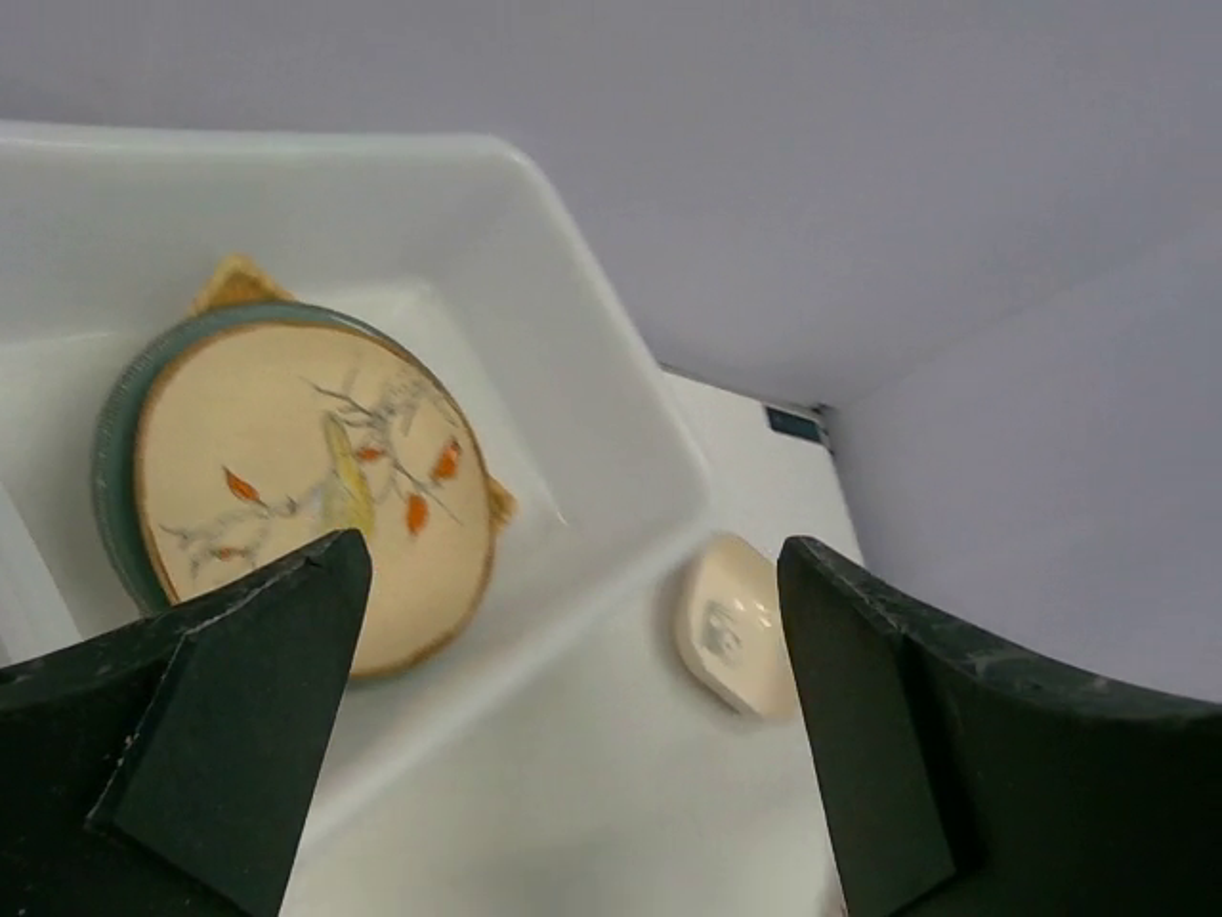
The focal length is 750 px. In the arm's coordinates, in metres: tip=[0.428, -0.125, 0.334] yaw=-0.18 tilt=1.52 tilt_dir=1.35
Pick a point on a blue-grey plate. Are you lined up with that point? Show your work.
Blue-grey plate: at (111, 472)
Spot straight below the gripper: (154, 796)
Gap right in the picture ≈ -0.071 m
Gap up in the picture ≈ 0.108 m
Picture right, in the arm's axes = (cos(yaw), sin(yaw)) = (cos(-0.18), sin(-0.18)) = (0.984, -0.179)
Picture up, in the arm's axes = (-sin(yaw), cos(yaw)) = (0.179, 0.984)
Move = gap right × picture right + gap up × picture up = -0.071 × (0.984, -0.179) + 0.108 × (0.179, 0.984) = (-0.051, 0.119) m
Goal = tip + move = (0.428, -0.125) + (-0.051, 0.119) = (0.377, -0.006) m
Distance to move = √((-0.051)² + 0.119²) = 0.129 m
Lined up (within 0.02 m)? 0.129 ≥ 0.02, so no
